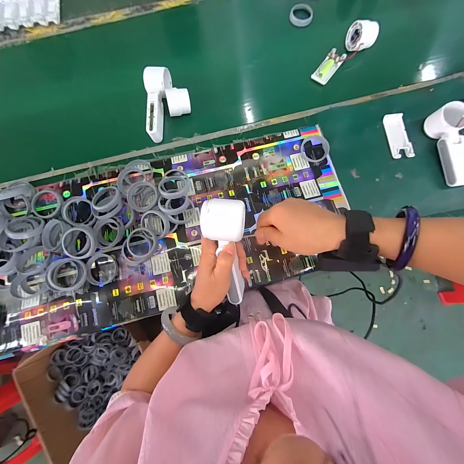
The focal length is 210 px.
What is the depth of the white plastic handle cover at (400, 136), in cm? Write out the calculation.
Endpoints: (393, 113), (406, 157)
True size ≈ 10.1 cm
Size in pixels = √((406 - 393)² + (157 - 113)²) = 46 px
Depth = focal length × true size / size in pixels = 210 × 10.1 / 46 = 46.1 cm
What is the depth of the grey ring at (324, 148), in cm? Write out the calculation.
Endpoints: (300, 149), (329, 149)
True size ≈ 6.5 cm
Size in pixels = 329 - 300 = 29 px
Depth = focal length × true size / size in pixels = 210 × 6.5 / 29 = 47.1 cm
